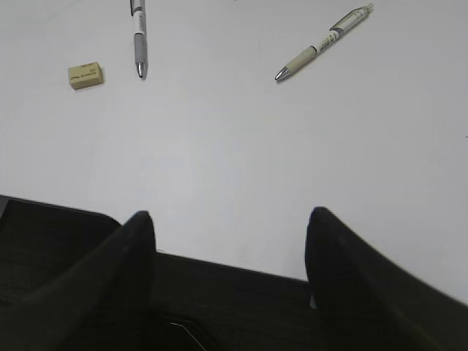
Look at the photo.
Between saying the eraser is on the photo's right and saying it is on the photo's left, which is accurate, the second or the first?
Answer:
The second
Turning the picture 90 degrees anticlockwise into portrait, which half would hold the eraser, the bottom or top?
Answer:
Bottom
